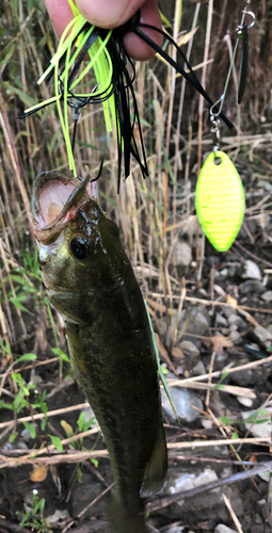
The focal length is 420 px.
In camera coordinates, the chartreuse spinner blade has a depth of 0.177 meters.
Comparing point (x=53, y=180) and point (x=137, y=422), the smaller distance from the camera belongs to point (x=53, y=180).
Seen from the camera, point (x=146, y=381) lies at a depth of 0.190 meters.
Measured point to point, the chartreuse spinner blade near (x=220, y=200) and point (x=137, y=422) are 0.109 meters apart.
Point (x=132, y=348) sits 0.183 meters from the camera.
Going straight from point (x=146, y=381) to point (x=132, y=348) covers 0.019 meters.
